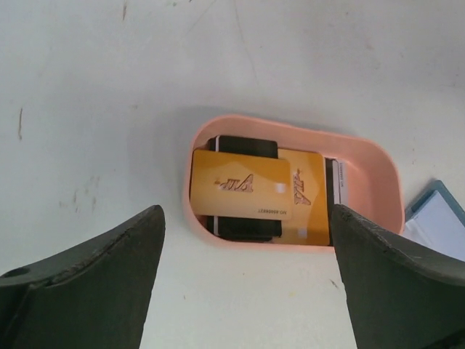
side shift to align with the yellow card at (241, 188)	6 mm to the left.
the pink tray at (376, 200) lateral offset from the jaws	124 mm to the right.
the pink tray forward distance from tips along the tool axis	92 mm.
